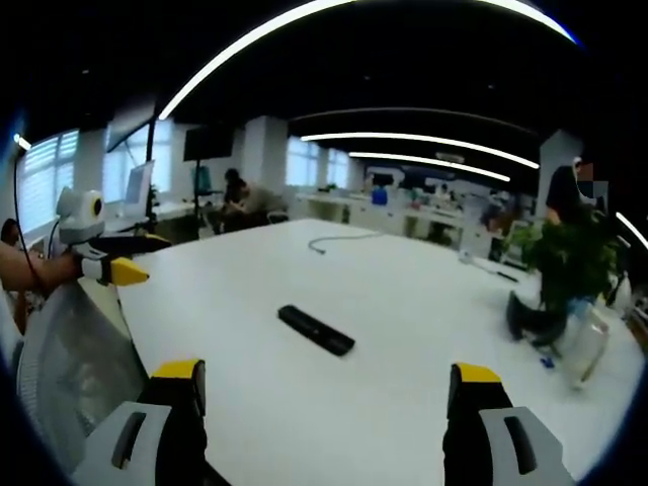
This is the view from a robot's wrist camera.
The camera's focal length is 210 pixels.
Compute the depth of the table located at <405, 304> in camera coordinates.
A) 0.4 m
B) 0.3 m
A
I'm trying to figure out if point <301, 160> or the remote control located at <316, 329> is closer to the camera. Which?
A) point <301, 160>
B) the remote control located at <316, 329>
B
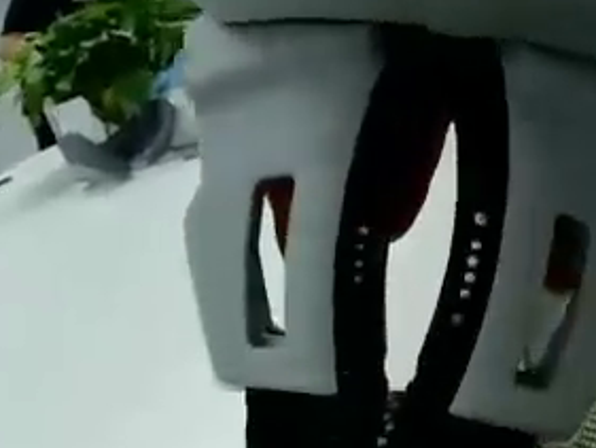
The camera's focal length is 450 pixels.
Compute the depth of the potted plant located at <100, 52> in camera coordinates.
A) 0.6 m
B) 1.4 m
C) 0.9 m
A
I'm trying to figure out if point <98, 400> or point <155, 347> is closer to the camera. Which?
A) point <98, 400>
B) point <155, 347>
A
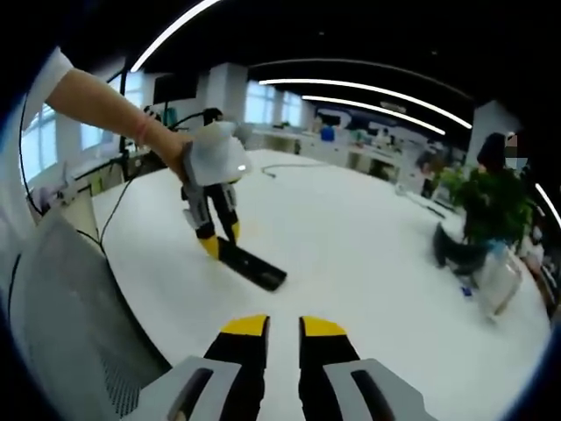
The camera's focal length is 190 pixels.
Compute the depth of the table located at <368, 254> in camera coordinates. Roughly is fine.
0.3 m
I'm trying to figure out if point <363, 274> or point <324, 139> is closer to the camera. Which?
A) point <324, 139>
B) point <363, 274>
B
